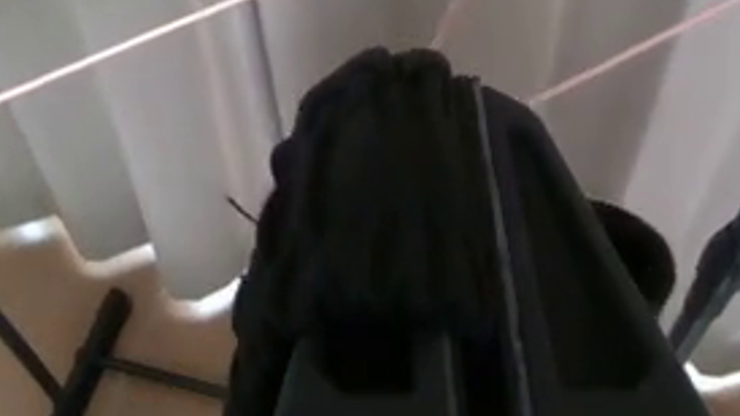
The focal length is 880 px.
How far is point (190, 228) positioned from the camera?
131.6 centimetres

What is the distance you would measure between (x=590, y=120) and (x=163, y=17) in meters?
0.478

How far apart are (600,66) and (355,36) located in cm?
24.7

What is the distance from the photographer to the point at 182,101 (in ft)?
3.562

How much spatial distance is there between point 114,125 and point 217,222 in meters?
0.227

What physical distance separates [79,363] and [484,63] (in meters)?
0.856

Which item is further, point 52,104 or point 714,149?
point 52,104

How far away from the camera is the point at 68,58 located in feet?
3.471

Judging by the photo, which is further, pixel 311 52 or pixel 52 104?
pixel 52 104

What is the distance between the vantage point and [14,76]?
3.732ft

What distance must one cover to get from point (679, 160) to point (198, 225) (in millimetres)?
704

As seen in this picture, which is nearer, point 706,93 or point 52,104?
point 706,93

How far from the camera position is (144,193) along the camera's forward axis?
1.210 m

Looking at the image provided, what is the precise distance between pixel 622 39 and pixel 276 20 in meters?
0.331

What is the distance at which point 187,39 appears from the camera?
39.25 inches

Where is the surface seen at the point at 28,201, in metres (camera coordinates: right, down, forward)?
(-0.586, -0.014, 1.518)

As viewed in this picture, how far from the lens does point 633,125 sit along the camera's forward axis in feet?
2.879

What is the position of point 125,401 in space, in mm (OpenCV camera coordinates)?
(-381, 298, 1398)

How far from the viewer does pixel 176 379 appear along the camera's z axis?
4.601 ft

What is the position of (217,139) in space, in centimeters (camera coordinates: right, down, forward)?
(-20.0, -9.2, 115.7)

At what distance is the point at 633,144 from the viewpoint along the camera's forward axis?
89.7 cm
